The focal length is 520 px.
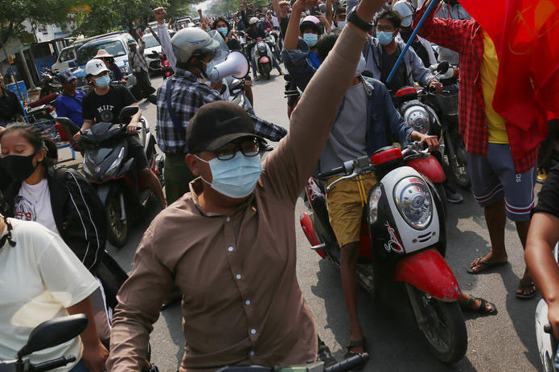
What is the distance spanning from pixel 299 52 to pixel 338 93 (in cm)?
285

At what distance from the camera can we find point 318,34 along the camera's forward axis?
19.4 ft

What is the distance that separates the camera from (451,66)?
19.9ft

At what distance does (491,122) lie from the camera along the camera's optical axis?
3.64 metres

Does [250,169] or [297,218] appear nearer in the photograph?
[250,169]

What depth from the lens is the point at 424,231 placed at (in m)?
3.06

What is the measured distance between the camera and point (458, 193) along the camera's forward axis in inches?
222

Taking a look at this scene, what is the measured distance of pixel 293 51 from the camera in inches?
181

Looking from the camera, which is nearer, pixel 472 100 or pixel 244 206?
pixel 244 206

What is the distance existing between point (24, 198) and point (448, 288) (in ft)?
8.77

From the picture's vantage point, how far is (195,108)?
4.13 m

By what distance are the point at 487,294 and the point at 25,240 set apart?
3102mm

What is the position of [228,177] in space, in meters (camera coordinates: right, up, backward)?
(-0.19, 0.03, -1.91)

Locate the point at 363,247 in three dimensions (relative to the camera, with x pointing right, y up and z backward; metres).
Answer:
(0.60, -0.44, -3.68)

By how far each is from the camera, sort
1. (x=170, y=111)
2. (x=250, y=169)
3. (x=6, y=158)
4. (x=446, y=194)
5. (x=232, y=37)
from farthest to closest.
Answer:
(x=232, y=37)
(x=446, y=194)
(x=170, y=111)
(x=6, y=158)
(x=250, y=169)

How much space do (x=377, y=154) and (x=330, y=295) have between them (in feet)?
5.10

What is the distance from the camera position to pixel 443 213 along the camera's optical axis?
3196 millimetres

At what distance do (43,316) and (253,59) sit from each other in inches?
579

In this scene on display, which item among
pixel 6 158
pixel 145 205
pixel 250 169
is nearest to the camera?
pixel 250 169

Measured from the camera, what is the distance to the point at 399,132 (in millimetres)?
3713

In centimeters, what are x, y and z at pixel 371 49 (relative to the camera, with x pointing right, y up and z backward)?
(100, 148, -562)

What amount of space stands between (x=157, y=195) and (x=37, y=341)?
15.2 ft

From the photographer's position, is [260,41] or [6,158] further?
[260,41]
